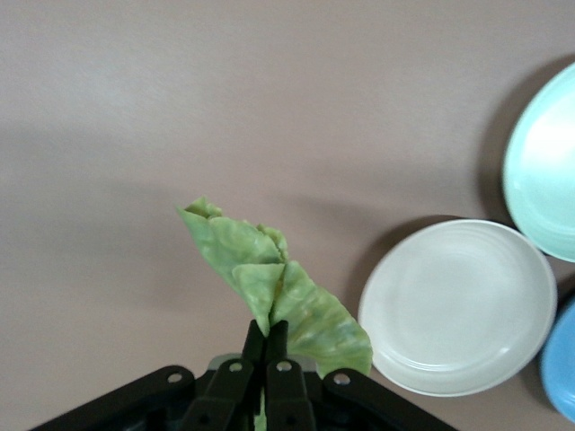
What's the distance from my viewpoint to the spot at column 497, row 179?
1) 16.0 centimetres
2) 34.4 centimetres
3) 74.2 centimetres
2)
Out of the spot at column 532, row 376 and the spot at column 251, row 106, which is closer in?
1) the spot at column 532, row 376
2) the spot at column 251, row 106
2)
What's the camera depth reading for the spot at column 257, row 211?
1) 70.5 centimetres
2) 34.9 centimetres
2)
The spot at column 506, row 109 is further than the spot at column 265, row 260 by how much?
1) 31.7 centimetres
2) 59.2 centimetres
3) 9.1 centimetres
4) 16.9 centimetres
4)
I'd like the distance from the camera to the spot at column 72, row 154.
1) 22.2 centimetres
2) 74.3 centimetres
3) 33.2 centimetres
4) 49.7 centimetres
3)
